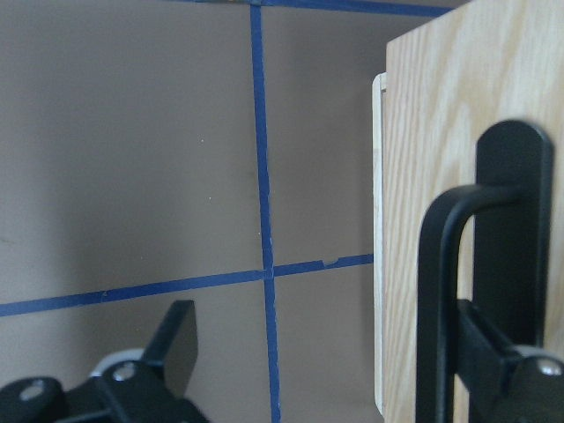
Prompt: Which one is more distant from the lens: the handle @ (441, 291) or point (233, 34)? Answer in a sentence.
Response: Out of the handle @ (441, 291) and point (233, 34), the one further from the camera is point (233, 34).

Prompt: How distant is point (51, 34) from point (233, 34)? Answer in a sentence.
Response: The actual distance between point (233, 34) and point (51, 34) is close to 137 millimeters.

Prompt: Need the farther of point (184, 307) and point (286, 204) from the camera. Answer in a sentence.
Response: Between point (286, 204) and point (184, 307), the one that lies farther from the camera is point (286, 204).

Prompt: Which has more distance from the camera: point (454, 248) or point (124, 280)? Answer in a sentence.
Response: Between point (124, 280) and point (454, 248), the object deeper in the scene is point (124, 280).

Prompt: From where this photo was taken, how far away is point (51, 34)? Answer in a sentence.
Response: The picture puts point (51, 34) at a depth of 305 millimeters.

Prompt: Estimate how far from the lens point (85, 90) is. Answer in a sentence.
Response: The depth at point (85, 90) is 317 millimeters.

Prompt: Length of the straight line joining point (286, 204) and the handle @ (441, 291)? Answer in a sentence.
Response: Measured point to point, point (286, 204) and the handle @ (441, 291) are 249 millimeters apart.

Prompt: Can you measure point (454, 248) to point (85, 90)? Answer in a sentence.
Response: The vector from point (454, 248) to point (85, 90) has a length of 297 millimeters.

